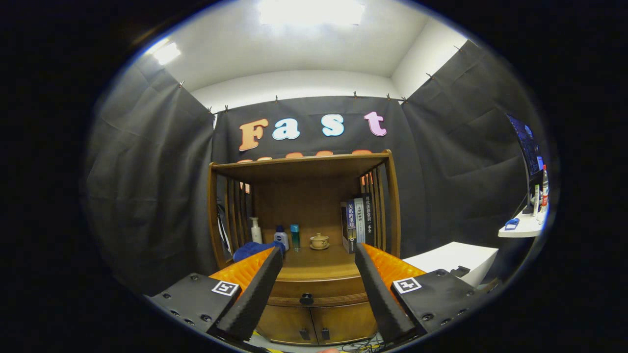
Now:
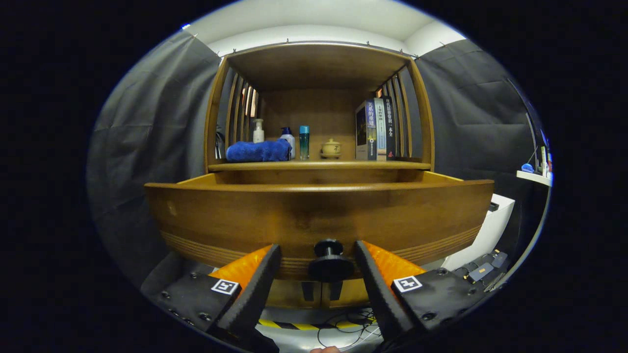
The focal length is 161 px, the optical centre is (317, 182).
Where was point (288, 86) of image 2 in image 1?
[278, 180]
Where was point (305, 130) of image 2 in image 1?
[295, 229]
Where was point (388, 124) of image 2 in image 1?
[367, 222]
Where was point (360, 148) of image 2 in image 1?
[345, 240]
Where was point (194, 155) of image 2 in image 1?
[199, 226]
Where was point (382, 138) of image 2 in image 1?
[361, 237]
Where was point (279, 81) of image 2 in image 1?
[268, 179]
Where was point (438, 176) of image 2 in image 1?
hidden
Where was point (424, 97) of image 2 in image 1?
[396, 208]
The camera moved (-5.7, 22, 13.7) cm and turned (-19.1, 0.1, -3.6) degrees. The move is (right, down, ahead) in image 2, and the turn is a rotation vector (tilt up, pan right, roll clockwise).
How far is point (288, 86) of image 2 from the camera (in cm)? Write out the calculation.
In image 1: (278, 180)
Lens distortion: too large to triangulate
Estimated depth ≈ 58.5 cm
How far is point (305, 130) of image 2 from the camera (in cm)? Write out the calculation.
In image 1: (295, 229)
Lens distortion: too large to triangulate
Estimated depth ≈ 59.2 cm
